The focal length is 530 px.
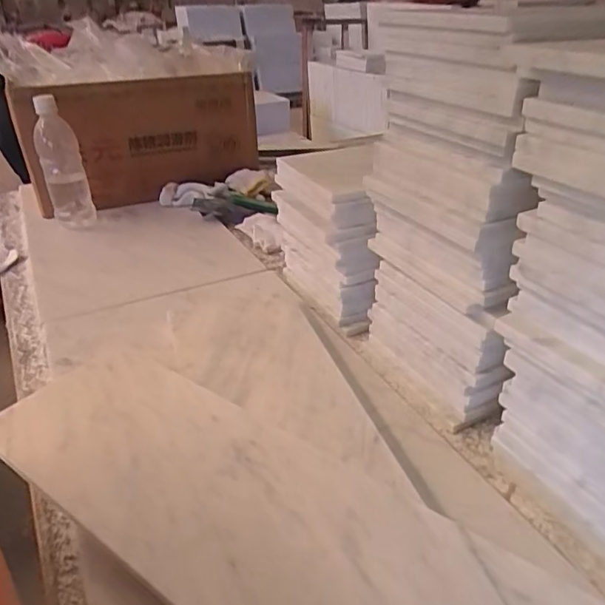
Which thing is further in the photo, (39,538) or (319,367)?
(319,367)

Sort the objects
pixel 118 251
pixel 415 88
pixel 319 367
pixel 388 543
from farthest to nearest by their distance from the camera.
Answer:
pixel 118 251
pixel 319 367
pixel 415 88
pixel 388 543

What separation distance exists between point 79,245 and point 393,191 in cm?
59.3

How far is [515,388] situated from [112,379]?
13.88 inches

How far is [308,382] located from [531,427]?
19.8 cm

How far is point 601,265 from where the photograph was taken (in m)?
0.307

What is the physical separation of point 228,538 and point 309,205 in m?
0.382

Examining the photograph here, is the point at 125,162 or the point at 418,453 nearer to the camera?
the point at 418,453

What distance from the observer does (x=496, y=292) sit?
16.90 inches

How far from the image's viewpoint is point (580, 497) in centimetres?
37.2

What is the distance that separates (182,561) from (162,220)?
71.4cm

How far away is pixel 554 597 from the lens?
0.316 meters

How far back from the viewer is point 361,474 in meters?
0.402

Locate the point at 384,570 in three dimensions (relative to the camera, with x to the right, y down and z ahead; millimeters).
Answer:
(51, 168, 329)

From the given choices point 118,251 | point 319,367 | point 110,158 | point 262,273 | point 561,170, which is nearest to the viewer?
point 561,170

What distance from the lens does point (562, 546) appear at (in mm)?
387

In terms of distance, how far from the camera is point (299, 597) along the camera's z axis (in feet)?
1.039

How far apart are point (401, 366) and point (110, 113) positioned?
0.693 m

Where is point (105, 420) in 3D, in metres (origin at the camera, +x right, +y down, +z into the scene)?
(-0.168, 0.101, 0.449)

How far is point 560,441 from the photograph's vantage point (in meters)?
0.381

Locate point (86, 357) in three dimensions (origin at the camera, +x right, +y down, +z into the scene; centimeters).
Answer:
(-23.0, 5.9, 56.0)

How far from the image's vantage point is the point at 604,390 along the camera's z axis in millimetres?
322

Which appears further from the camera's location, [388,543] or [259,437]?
[259,437]
